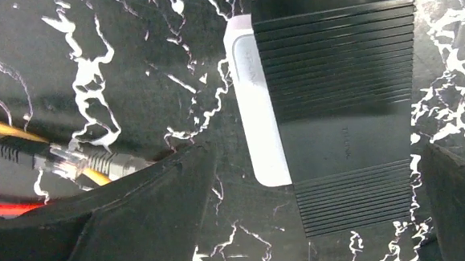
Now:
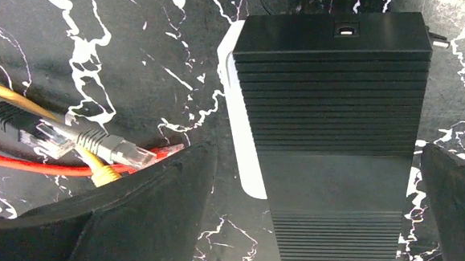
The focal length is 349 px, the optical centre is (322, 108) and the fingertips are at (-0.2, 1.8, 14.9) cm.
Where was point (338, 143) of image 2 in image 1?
[348, 98]
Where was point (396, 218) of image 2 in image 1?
[405, 167]
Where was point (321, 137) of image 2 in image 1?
[333, 94]
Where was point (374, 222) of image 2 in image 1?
[386, 175]
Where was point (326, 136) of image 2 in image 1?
[337, 92]
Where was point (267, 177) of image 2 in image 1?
[288, 147]
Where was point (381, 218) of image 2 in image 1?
[391, 169]
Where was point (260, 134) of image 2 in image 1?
[279, 101]
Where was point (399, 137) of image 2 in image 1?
[400, 81]
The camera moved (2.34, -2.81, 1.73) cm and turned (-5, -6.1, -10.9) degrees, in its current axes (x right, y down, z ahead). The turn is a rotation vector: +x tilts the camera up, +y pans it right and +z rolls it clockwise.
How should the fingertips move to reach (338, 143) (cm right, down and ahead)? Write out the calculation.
Same point in image 1: (348, 98)
Lens distortion: small
Without the rotation = (348, 98) rotated by (5, 6.1, 10.9) degrees = (390, 76)
Disparity in y = 76 − 143 = -67 px
Pixels from centre = 76 − 108 = -32 px
Depth = (focal length × move down − pixels from centre × move ahead) / disparity = (349 × (-2.81) − (-32) × 1.73) / (-67) = (-980.69 − (-55.36)) / (-67) = -925.33 / (-67) = 13.8 cm
Right of the camera = (x − centre x) × depth / focal length = (338 − 322) × 13.8 / 349 = 0.6 cm
Down from the camera = (y − centre y) × depth / focal length = (143 − 108) × 13.8 / 349 = 1.4 cm
From the fingertips = (right, down, depth) − fingertips = (0.6, 1.4, 13.8) − (-0.2, 1.8, 14.9) = (0.8, -0.4, -1.1) cm
Between the fingers? maybe
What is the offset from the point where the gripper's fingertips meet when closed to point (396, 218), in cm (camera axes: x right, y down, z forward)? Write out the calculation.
Same point in image 1: (405, 167)
Lens distortion: small
Without the rotation = (405, 167) rotated by (5, 6.1, 10.9) degrees = (434, 156)
Disparity in y = 156 − 218 = -62 px
Pixels from centre = 156 − 108 = 48 px
Depth = (focal length × move down − pixels from centre × move ahead) / disparity = (349 × (-2.81) − 48 × 1.73) / (-62) = (-980.69 − 83.04) / (-62) = -1063.73 / (-62) = 17.2 cm
Right of the camera = (x − centre x) × depth / focal length = (396 − 322) × 17.2 / 349 = 3.6 cm
Down from the camera = (y − centre y) × depth / focal length = (218 − 108) × 17.2 / 349 = 5.4 cm
From the fingertips = (right, down, depth) − fingertips = (3.6, 5.4, 17.2) − (-0.2, 1.8, 14.9) = (3.8, 3.6, 2.3) cm
Between the fingers? no
